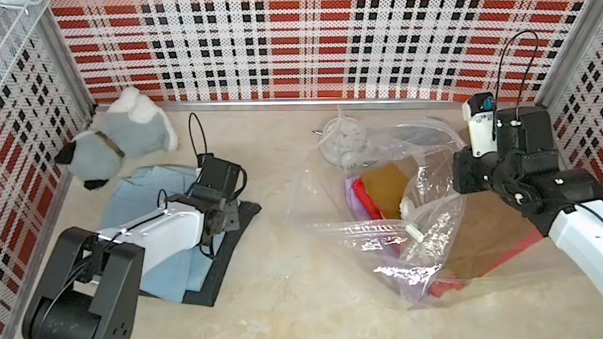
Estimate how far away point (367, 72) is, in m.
1.242
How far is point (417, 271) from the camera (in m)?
0.788
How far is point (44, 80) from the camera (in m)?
1.094
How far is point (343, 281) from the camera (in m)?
0.938
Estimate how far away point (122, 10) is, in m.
1.067
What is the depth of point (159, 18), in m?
1.091
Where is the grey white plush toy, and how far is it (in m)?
(135, 123), 1.078 m
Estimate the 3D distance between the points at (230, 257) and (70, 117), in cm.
58.4
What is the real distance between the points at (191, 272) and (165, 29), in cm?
56.5
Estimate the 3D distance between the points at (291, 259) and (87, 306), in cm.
51.2
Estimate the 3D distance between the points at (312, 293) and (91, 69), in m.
0.764
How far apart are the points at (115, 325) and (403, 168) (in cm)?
61.8
